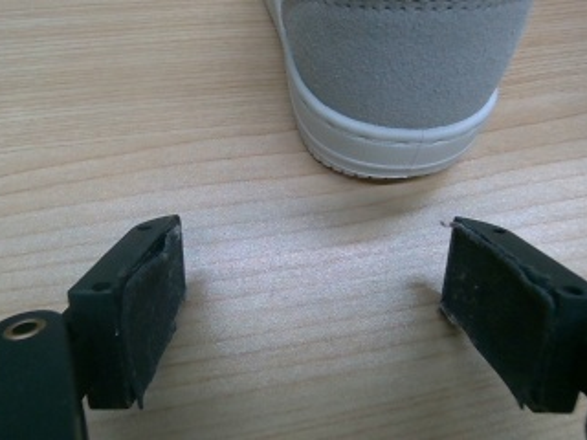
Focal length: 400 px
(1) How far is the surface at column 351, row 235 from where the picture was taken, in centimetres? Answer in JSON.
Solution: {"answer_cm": 11.6}
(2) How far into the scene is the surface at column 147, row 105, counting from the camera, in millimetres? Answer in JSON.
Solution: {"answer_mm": 138}
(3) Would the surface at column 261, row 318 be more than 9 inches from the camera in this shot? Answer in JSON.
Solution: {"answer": false}
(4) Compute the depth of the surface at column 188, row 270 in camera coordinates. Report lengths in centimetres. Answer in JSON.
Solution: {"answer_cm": 10.9}
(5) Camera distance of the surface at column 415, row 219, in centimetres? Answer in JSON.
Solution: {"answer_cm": 11.9}
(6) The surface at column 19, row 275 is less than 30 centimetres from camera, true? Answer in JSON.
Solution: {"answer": true}
